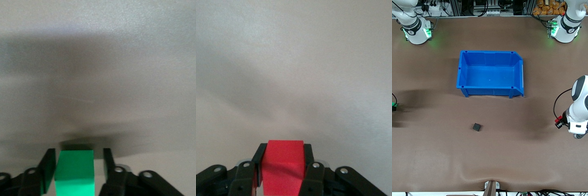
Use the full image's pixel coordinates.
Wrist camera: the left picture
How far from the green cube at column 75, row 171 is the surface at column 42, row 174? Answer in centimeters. 3.1
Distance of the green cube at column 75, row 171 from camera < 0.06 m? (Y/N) N
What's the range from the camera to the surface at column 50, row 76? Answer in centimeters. 13.6
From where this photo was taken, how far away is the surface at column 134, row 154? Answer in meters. 0.170
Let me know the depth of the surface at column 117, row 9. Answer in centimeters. 12.2
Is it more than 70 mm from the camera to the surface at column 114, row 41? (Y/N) Y
